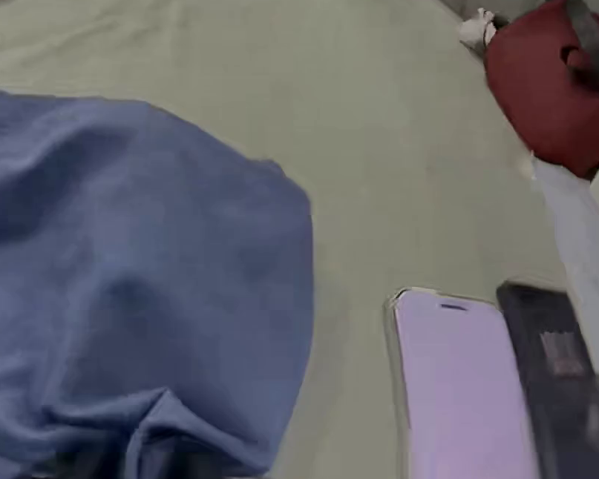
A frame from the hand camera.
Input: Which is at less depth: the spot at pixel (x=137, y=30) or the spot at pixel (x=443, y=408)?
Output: spot at pixel (x=443, y=408)
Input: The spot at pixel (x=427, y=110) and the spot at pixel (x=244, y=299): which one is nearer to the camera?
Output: spot at pixel (x=244, y=299)
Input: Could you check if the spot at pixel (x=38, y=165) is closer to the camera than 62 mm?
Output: nope
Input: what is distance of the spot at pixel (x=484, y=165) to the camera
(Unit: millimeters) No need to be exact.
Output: 326
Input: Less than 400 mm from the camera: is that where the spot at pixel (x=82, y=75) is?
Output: yep
